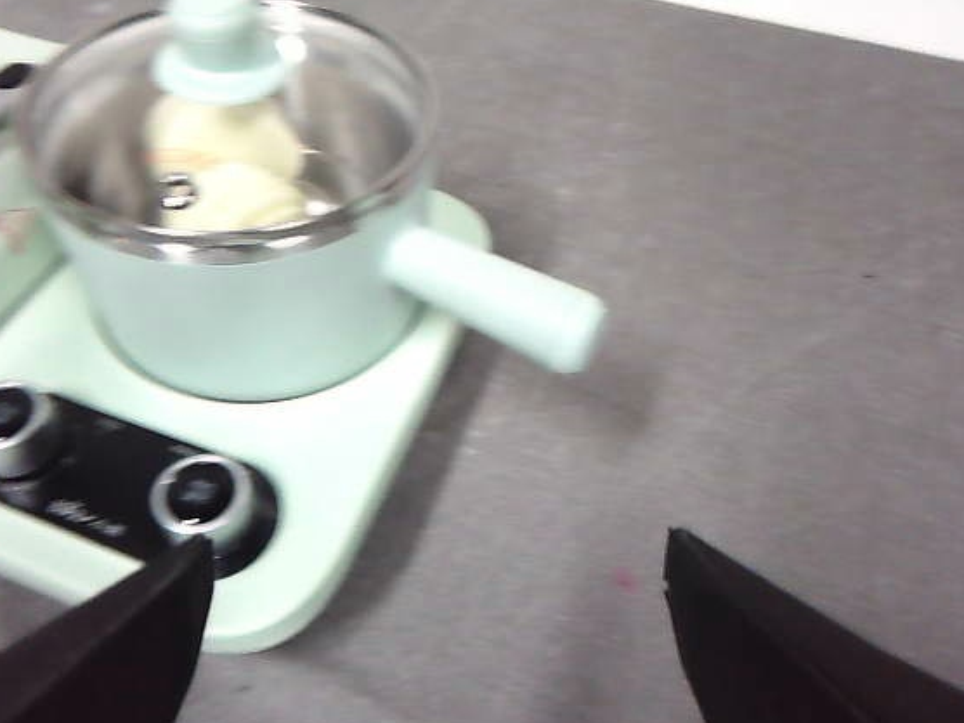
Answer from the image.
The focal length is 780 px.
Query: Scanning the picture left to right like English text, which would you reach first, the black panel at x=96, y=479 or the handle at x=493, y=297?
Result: The black panel.
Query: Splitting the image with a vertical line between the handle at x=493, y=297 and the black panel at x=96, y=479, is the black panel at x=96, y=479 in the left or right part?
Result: Left.
